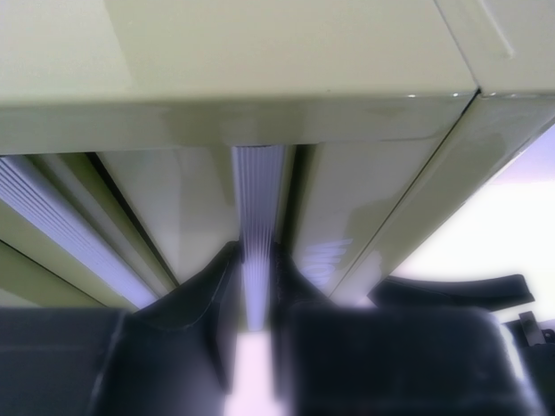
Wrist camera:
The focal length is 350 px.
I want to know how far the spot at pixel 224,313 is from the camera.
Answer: ~8.6 centimetres
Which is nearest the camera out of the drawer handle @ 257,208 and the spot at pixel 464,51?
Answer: the spot at pixel 464,51
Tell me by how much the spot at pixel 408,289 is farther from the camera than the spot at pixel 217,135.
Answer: ~19.7 centimetres
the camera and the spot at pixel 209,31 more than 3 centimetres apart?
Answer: yes
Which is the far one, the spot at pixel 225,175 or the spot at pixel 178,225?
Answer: the spot at pixel 178,225
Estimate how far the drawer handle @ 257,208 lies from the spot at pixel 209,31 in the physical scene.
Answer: ~5.5 centimetres
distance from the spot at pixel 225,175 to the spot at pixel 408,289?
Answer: ~22.0 centimetres
